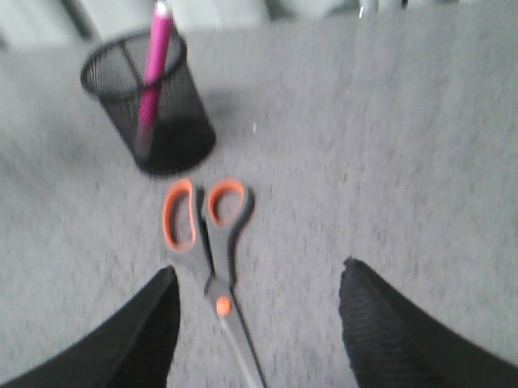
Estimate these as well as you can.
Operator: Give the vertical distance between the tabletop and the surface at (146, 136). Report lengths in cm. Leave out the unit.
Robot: 4.2
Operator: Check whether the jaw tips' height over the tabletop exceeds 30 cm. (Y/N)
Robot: N
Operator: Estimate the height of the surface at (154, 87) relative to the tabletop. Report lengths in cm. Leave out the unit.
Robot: 8.8
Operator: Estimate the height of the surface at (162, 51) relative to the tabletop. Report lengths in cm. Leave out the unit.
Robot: 9.5
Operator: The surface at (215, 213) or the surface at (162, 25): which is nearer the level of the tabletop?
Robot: surface at (215, 213)
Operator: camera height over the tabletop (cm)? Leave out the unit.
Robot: 25.1
